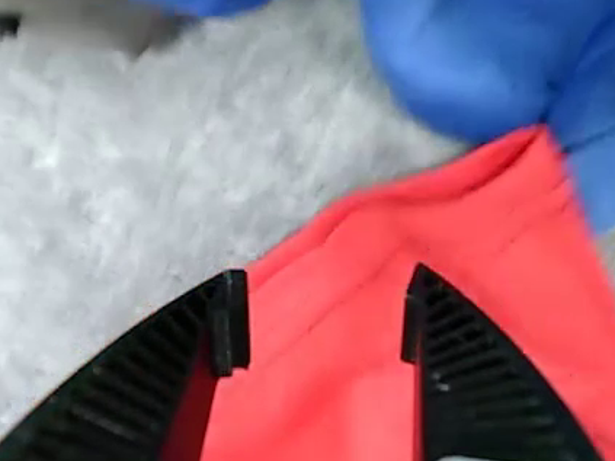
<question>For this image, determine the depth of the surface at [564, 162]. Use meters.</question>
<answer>Maybe 0.147 m.</answer>
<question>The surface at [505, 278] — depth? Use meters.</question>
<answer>Looks like 0.161 m.</answer>
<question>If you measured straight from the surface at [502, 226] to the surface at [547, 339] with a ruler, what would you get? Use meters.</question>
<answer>~0.035 m</answer>
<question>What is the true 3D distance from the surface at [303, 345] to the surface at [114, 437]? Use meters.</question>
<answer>The distance is about 0.093 m.</answer>
